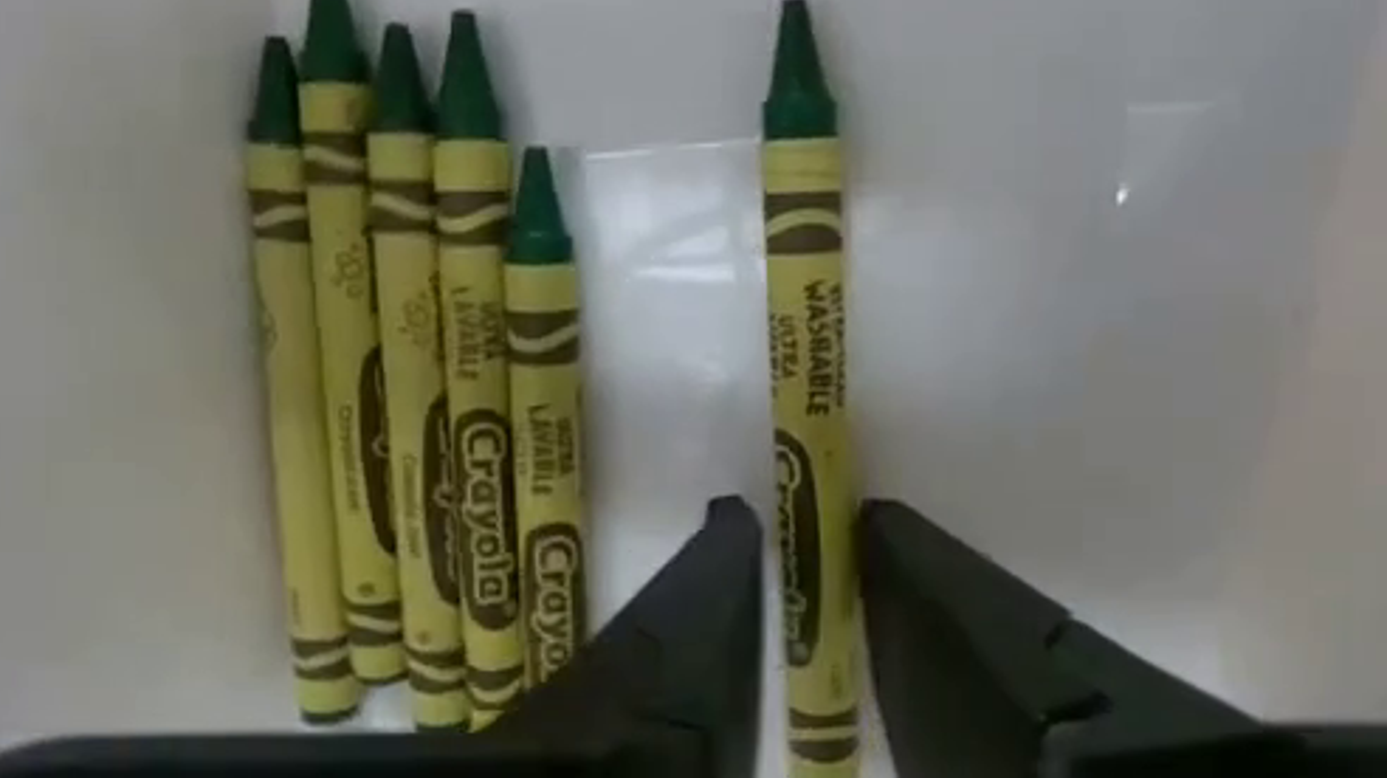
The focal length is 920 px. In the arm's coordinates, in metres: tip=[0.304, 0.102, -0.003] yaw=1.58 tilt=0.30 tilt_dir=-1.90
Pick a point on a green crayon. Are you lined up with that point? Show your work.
Green crayon: pixel (804, 300)
Spot straight below the gripper: (827, 537)
Gap right in the image ≈ -0.004 m
Gap up in the image ≈ 0.029 m
Image right, in the arm's axes = (cos(yaw), sin(yaw)) = (cos(1.58), sin(1.58)) = (-0.009, 1.000)
Image up, in the arm's axes = (-sin(yaw), cos(yaw)) = (-1.000, -0.009)
Move = gap right * image right + gap up * image up = -0.004 * (-0.009, 1.000) + 0.029 * (-1.000, -0.009) = (-0.029, -0.004) m
Target = tip + move = (0.304, 0.102) + (-0.029, -0.004) = (0.275, 0.098) m
Length of the move = sqrt((-0.029)^2 + (-0.004)^2) = 0.029 m
Lined up (within 0.02 m)? 0.029 >= 0.02, so no
